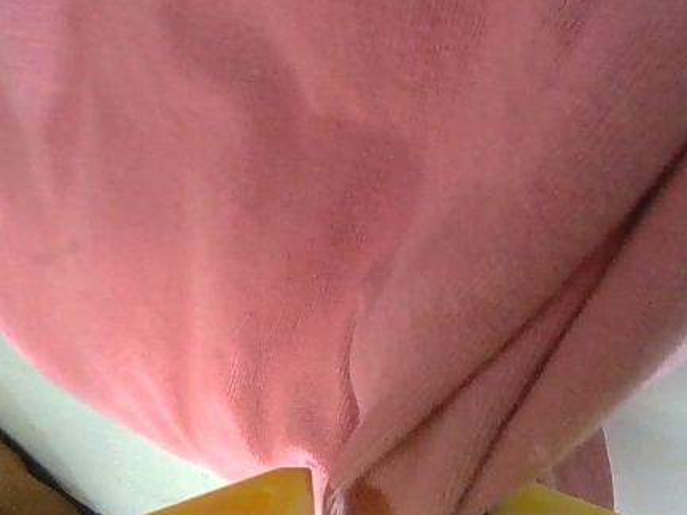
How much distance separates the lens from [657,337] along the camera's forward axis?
7.2cm

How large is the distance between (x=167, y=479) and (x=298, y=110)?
0.715ft

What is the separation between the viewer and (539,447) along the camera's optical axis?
0.075m

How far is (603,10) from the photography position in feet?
0.243

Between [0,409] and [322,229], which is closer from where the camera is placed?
[322,229]

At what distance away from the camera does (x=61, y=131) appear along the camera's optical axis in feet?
0.501

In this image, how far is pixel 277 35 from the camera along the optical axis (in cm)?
11.7

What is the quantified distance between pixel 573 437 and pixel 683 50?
47 millimetres

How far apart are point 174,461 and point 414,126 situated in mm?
213

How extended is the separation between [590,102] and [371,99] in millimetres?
44

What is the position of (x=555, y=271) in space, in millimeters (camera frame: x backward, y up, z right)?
(-77, -2, 27)

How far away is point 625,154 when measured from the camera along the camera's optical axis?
0.073 metres

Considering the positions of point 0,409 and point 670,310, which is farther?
point 0,409

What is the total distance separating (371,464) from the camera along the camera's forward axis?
8.8 centimetres

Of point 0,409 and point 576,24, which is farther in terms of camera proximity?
point 0,409

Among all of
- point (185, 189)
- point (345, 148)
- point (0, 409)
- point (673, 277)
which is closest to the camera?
point (673, 277)

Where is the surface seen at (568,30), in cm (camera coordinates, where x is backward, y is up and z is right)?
(-7.8, 2.9, 2.8)

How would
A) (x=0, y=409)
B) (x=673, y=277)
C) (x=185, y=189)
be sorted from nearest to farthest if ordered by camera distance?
(x=673, y=277)
(x=185, y=189)
(x=0, y=409)

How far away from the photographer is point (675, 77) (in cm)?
7.0

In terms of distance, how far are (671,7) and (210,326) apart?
0.344ft

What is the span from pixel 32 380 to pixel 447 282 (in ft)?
0.946

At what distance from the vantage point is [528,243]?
7.8cm

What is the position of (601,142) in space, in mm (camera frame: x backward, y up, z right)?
(-74, 14, 31)
